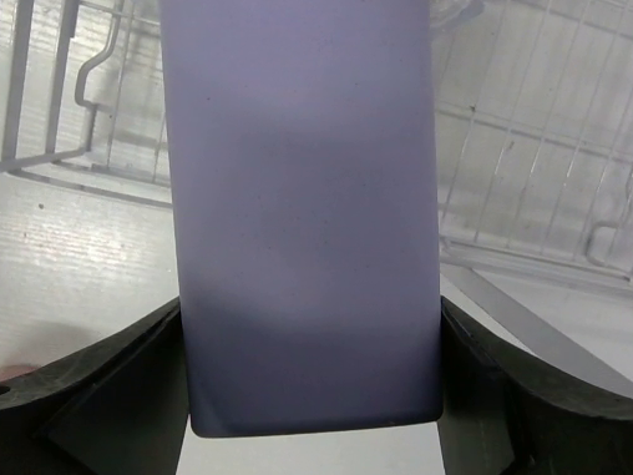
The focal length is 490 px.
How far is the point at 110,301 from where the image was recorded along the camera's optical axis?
349 millimetres

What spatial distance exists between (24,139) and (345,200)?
28.8 cm

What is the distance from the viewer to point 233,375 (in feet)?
0.358

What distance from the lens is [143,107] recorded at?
0.321m

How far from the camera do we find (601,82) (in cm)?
36.0

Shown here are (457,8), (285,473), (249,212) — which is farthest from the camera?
(285,473)

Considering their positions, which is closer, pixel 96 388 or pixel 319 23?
pixel 96 388

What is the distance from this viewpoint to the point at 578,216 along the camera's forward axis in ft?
1.259

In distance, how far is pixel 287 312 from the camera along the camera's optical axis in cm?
10.8

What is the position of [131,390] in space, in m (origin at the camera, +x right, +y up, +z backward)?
(-0.038, -0.031, -0.100)

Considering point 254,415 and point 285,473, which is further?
point 285,473

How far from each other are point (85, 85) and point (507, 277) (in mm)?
336

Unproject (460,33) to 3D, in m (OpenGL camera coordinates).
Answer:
(0.100, 0.142, -0.338)

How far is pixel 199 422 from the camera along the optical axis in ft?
0.369

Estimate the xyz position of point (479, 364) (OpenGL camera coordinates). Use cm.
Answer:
(3.2, -2.5, -9.4)

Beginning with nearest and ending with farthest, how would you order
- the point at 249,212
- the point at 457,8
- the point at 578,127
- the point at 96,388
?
1. the point at 96,388
2. the point at 249,212
3. the point at 457,8
4. the point at 578,127

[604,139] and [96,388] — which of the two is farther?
[604,139]

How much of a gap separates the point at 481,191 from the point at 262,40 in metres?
0.291

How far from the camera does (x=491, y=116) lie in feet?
1.164

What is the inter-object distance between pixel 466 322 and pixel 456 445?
0.029 m

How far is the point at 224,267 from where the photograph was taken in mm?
109

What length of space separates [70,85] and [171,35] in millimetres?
240

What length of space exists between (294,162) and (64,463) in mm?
70
